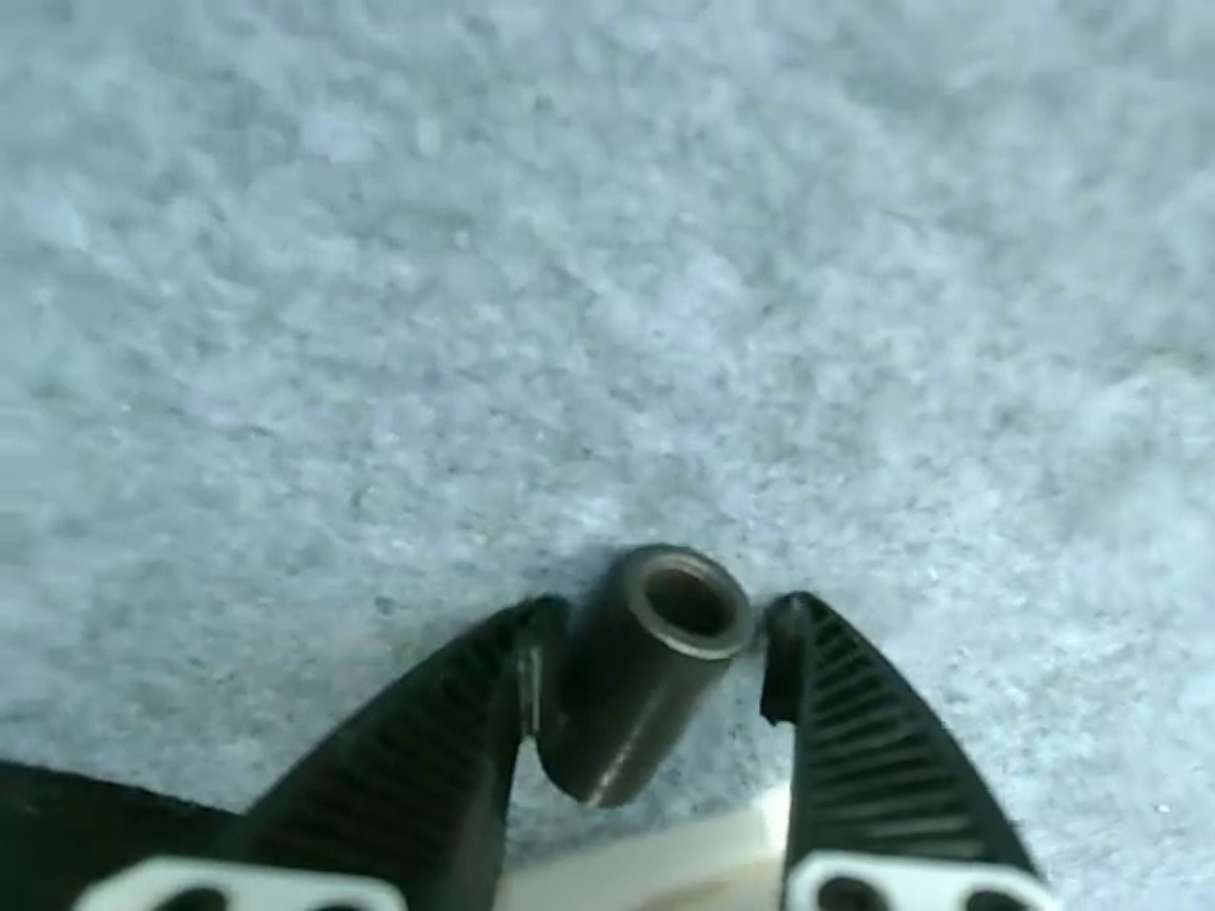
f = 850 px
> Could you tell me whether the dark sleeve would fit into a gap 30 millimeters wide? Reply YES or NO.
YES.
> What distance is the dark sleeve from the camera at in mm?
103
